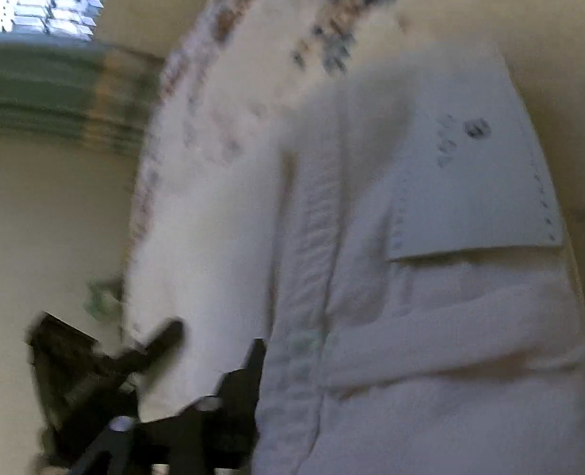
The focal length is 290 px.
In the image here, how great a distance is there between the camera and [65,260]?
1.295 metres

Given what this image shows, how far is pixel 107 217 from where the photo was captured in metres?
1.525

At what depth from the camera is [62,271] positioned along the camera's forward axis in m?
1.270

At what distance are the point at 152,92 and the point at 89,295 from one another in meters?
1.172

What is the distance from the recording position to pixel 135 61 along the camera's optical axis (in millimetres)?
1171

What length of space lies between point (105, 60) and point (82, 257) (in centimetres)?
108.2

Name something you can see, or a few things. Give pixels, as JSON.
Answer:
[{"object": "pants", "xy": [435, 355]}, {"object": "pale sewn-on patch label", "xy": [473, 165]}]

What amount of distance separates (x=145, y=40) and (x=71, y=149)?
31.59 inches

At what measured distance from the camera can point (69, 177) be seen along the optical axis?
136.8 centimetres

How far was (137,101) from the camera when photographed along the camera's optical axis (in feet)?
4.488

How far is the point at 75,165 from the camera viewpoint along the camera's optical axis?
55.09 inches

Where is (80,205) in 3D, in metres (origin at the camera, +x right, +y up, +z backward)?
(-1.253, 0.221, -1.406)

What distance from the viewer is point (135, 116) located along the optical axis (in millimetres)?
1430

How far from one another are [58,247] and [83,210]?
265 mm

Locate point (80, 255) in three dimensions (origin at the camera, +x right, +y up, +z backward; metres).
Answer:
(-1.216, -0.068, -1.365)
